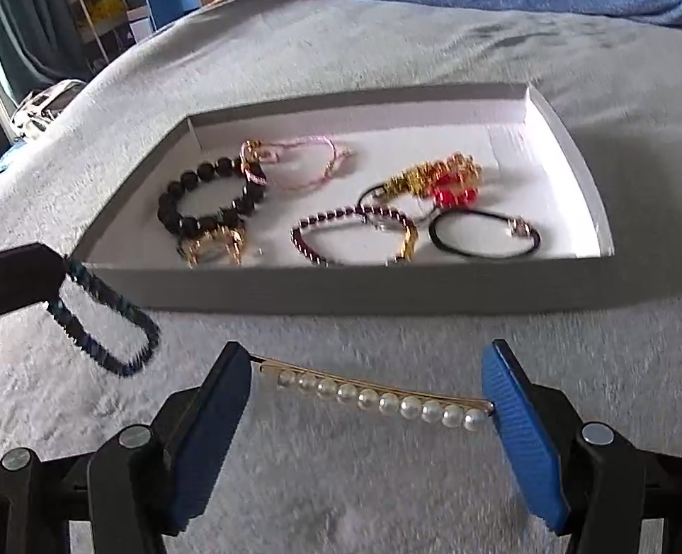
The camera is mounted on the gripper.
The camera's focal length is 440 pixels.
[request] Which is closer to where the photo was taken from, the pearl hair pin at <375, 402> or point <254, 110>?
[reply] Closer: the pearl hair pin at <375, 402>
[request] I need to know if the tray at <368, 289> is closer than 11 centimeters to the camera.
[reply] no
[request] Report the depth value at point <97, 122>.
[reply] It's about 47.2 centimeters away.
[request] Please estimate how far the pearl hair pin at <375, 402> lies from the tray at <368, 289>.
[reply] About 8.7 centimeters apart.
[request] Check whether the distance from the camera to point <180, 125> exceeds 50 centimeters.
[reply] no
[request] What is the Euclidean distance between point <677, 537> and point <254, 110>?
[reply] Just about 36.5 centimeters.
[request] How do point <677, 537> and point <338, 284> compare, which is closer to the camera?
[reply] I'd say point <677, 537>.
